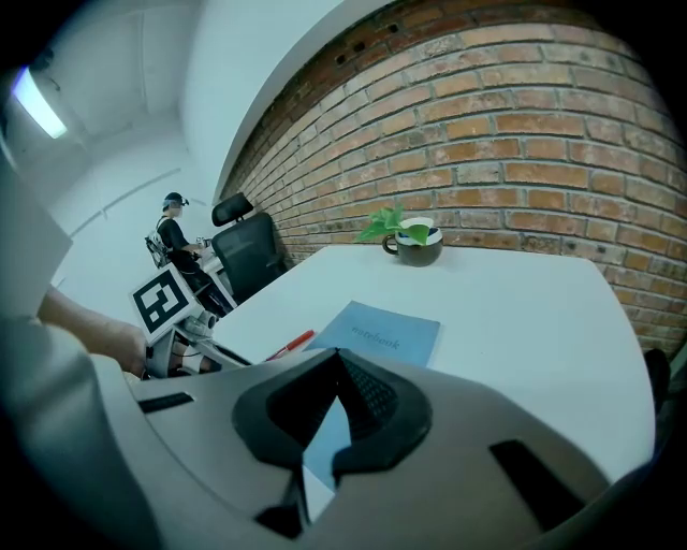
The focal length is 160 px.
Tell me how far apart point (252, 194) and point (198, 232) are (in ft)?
4.70

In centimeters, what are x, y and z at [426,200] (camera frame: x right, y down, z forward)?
(25.1, -20.8, 42.6)

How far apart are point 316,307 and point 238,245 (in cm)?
107.9

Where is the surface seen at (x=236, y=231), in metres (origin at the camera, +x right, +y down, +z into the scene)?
(-0.783, -0.292, 1.075)

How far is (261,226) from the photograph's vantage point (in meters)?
1.08

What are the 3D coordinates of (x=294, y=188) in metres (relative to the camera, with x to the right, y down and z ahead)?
(-0.245, -0.429, 0.780)

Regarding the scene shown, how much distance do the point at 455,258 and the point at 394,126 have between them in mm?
399

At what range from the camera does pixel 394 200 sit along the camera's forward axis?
493 mm

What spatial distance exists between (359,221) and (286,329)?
495 mm

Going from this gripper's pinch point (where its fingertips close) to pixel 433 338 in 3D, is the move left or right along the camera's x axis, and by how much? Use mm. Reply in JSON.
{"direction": "right", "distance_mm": 117}

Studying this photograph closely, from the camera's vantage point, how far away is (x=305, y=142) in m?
0.58

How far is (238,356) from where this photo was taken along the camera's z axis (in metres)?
0.19

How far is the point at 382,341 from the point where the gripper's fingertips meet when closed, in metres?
0.12

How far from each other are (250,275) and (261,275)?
0.283 feet

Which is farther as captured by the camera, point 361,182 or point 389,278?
point 361,182

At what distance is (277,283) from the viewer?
19.18 inches

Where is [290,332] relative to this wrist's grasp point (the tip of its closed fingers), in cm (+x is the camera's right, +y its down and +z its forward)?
(-8.6, 6.0, 17.1)

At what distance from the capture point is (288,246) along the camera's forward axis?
45.78 inches

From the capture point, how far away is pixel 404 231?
0.891 ft

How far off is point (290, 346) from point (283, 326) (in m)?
0.07

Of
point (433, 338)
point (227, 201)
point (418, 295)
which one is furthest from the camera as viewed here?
point (227, 201)

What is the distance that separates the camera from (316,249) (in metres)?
0.95

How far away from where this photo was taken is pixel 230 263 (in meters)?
1.10

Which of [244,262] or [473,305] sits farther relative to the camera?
[244,262]

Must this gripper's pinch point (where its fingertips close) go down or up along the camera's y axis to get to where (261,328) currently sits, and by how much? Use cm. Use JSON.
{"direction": "down", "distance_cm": 6.9}

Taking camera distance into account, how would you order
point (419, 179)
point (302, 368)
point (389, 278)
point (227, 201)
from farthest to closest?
point (227, 201), point (419, 179), point (389, 278), point (302, 368)
